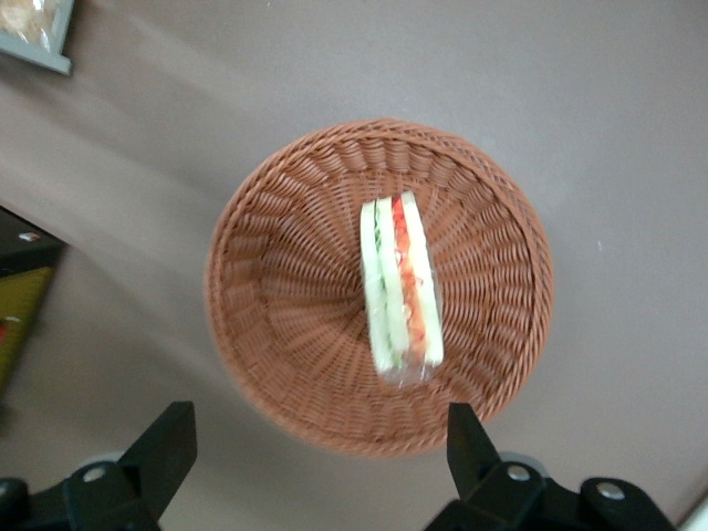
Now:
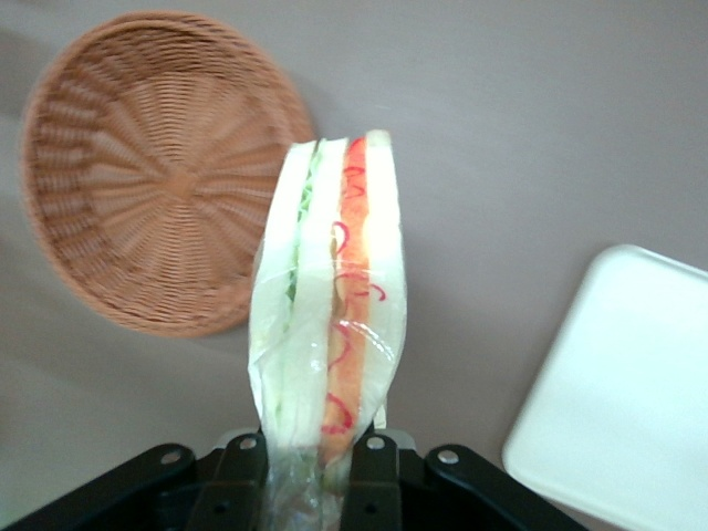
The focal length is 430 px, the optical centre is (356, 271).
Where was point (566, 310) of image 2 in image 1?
out of view
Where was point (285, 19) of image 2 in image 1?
[516, 138]
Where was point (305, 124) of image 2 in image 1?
[546, 271]
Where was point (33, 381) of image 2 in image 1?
hidden
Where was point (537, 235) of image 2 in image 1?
out of view
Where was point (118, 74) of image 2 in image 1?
[330, 168]
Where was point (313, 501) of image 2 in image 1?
out of view
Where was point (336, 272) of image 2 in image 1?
out of view
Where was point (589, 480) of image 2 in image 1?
out of view
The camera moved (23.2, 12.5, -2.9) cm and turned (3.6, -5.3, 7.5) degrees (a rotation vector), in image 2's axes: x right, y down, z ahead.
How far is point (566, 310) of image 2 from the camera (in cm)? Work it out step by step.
In image 1: out of view, so can't triangulate
Estimated depth ≈ 42.0 cm
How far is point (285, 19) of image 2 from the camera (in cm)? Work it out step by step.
In image 1: (516, 138)
Lens distortion: small
Corrected for the turn = (516, 138) rotated by (-3.6, 5.3, -7.5) degrees = (542, 140)
Parallax in x = 542 − 285 = 257 px
Pixels from centre = 542 − 356 = 186 px
Depth = (focal length × move right − pixels from centre × move ahead) / parallax = (430 × 23.2 − 186 × (-2.9)) / 257 = (9976 − (-539.4)) / 257 = 10515.4 / 257 = 40.9 cm
